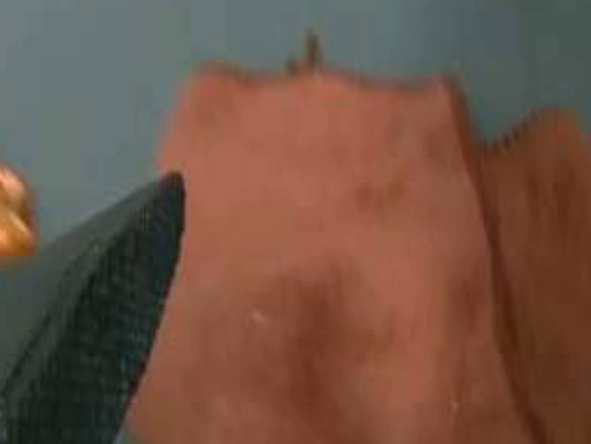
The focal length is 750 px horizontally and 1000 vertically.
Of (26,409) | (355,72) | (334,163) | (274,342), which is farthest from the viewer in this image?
(355,72)

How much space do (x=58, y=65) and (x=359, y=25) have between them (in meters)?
0.134

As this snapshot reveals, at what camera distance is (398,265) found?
203mm

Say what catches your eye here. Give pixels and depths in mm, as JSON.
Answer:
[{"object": "towel", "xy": [411, 354], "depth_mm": 184}]

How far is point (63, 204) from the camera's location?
0.288 m

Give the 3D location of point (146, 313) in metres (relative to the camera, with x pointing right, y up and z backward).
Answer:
(-0.021, -0.010, -0.116)

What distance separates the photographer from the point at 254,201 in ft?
0.752

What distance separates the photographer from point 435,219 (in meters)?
0.222

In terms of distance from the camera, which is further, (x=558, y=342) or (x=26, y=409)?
(x=558, y=342)

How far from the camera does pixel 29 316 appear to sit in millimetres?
93

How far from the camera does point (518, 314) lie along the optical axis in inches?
8.44

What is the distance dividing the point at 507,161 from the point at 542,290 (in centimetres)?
5.0

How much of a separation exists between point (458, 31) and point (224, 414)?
20.8cm

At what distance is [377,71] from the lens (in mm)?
318

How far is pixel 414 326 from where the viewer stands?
18.9 cm

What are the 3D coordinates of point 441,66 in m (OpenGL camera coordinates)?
(0.064, 0.051, -0.317)

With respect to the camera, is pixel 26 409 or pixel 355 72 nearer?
pixel 26 409

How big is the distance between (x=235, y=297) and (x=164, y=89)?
15.3cm
